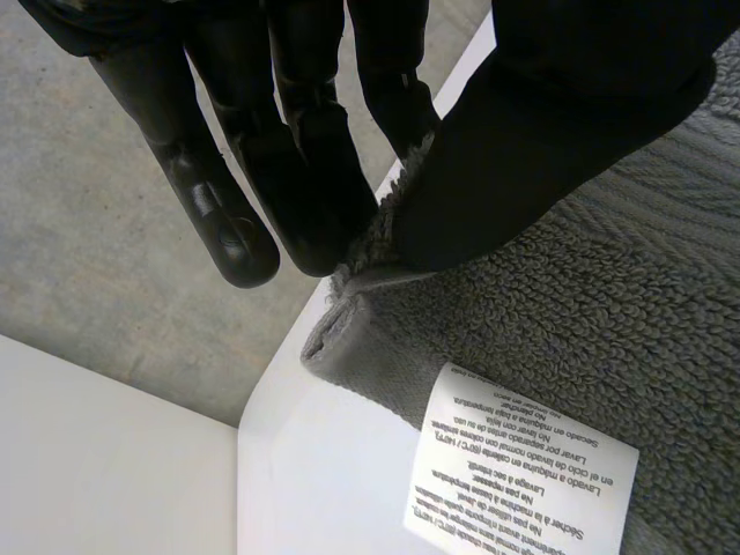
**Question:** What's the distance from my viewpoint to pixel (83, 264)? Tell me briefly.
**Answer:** 486 mm, roughly.

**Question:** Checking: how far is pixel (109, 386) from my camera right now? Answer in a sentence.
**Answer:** I'd estimate 499 mm.

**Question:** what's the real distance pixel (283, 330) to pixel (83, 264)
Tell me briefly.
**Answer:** Roughly 231 mm.

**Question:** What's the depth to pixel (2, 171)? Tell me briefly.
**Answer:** Maybe 445 mm.

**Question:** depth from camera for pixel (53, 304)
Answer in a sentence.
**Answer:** It's about 488 mm away.

